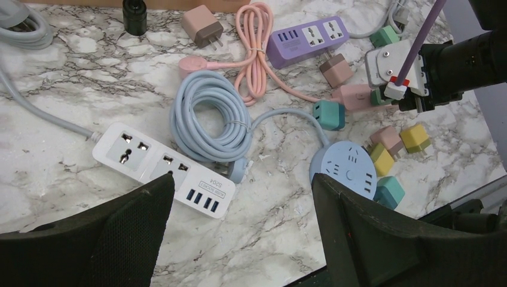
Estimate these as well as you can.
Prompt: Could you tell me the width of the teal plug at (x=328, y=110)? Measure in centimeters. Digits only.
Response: 5.0

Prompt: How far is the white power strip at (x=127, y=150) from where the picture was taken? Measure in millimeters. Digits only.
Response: 278

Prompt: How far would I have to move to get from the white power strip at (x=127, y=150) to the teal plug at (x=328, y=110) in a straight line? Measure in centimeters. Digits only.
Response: 29.0

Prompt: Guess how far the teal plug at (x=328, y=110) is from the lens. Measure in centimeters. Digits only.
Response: 40.7

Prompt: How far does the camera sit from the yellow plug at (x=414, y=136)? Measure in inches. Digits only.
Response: 18.7

